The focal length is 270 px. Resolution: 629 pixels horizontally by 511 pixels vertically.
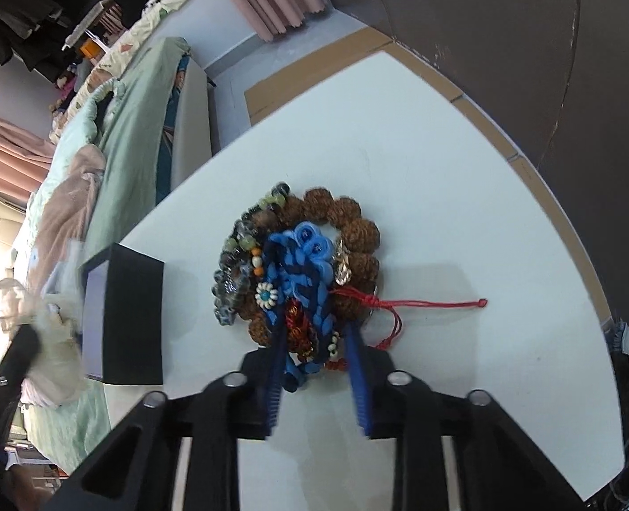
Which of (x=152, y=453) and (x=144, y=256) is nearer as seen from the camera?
(x=152, y=453)

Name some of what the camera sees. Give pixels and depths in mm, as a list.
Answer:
- white table (471, 202): 129 mm

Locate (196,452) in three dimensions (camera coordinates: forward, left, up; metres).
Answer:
(0.047, 0.028, -0.046)

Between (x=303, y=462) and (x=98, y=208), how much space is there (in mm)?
551

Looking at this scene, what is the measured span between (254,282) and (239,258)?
0.061 ft

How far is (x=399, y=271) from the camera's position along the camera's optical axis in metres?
0.138

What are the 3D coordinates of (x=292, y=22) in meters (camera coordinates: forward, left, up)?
(1.063, 0.116, 1.247)

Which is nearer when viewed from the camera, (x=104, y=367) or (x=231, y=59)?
(x=104, y=367)

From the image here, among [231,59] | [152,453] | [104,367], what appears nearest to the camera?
[152,453]

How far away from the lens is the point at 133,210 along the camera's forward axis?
16.91 inches

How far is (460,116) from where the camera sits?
0.143m

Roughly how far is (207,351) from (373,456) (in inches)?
5.25

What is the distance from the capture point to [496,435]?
0.049 m

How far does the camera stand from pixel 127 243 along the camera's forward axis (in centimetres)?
28.3

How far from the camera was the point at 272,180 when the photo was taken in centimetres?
19.9

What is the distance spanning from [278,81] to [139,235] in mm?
1052

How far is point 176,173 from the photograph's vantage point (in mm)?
617

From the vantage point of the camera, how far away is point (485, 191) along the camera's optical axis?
0.126m
